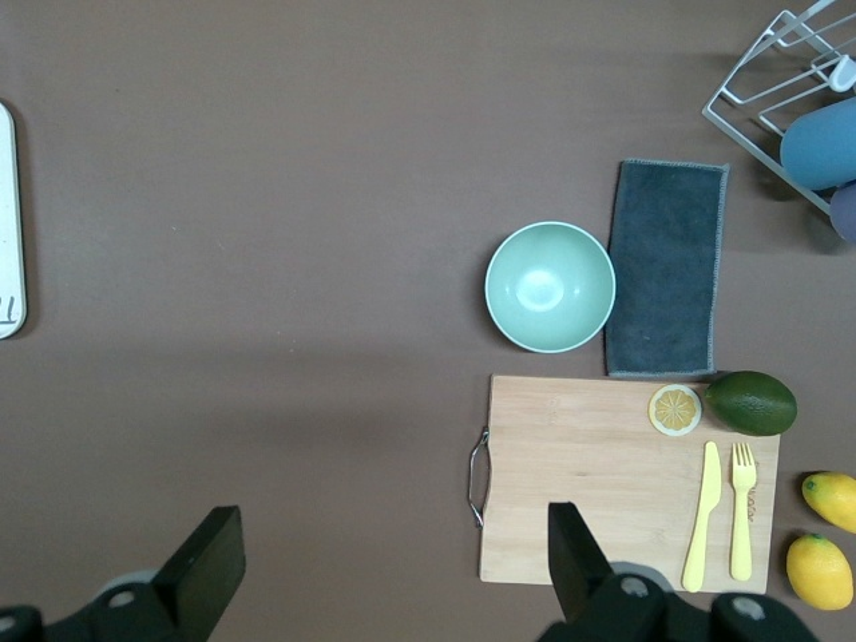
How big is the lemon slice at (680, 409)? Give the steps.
True span ≈ 5.9 cm
Opposite edges: (649, 409), (701, 409)
Apparent span = 701 - 649 = 52 px
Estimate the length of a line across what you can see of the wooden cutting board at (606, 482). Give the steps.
True span ≈ 32.1 cm
Opposite edges: (491, 477), (773, 490)
Apparent span = √((773 - 491)² + (490 - 477)²) = 282 px
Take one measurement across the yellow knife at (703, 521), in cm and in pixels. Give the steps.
True span ≈ 16.6 cm
Opposite edges: (691, 592), (716, 448)
Apparent span = √((716 - 691)² + (592 - 448)²) = 146 px
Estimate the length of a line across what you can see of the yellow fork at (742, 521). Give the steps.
True span ≈ 15.5 cm
Opposite edges: (742, 579), (744, 443)
Apparent span = √((744 - 742)² + (579 - 443)²) = 136 px
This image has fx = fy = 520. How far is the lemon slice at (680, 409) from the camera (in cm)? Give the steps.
Depth = focal length · true span / apparent span = 520 · 5.9 / 52 = 59.0 cm
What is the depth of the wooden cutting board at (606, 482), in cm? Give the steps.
Depth = focal length · true span / apparent span = 520 · 32.1 / 282 = 59.2 cm
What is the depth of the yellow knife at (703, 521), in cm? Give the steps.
Depth = focal length · true span / apparent span = 520 · 16.6 / 146 = 59.1 cm
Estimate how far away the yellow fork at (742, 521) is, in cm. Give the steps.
Depth = focal length · true span / apparent span = 520 · 15.5 / 136 = 59.3 cm
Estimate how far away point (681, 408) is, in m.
0.572
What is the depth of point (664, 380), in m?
0.581
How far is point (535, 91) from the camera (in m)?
0.567
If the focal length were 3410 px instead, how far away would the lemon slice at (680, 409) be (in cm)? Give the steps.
Depth = focal length · true span / apparent span = 3410 · 5.9 / 52 = 386.9 cm
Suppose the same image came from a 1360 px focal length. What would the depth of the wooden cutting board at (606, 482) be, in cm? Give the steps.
Depth = focal length · true span / apparent span = 1360 · 32.1 / 282 = 154.8 cm
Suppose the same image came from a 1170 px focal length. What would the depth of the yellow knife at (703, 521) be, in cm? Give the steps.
Depth = focal length · true span / apparent span = 1170 · 16.6 / 146 = 133.0 cm
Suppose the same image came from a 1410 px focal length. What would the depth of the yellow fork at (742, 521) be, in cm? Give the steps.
Depth = focal length · true span / apparent span = 1410 · 15.5 / 136 = 160.7 cm
